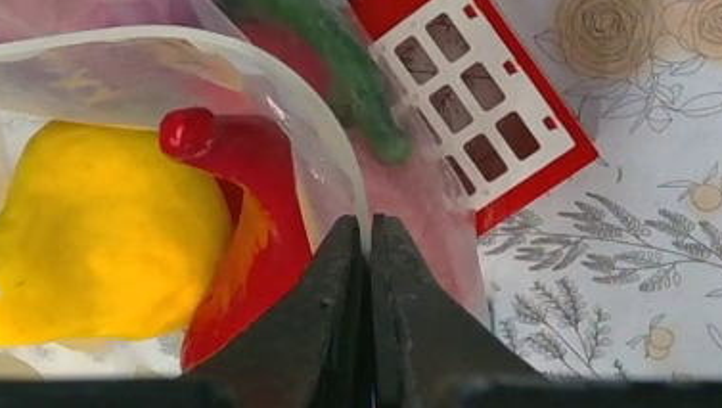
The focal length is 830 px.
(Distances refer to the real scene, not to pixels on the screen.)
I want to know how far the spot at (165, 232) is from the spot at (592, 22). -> 0.180 metres.
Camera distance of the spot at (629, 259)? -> 0.332 metres.
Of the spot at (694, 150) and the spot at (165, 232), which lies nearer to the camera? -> The spot at (165, 232).
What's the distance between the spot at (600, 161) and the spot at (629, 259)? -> 0.041 metres.
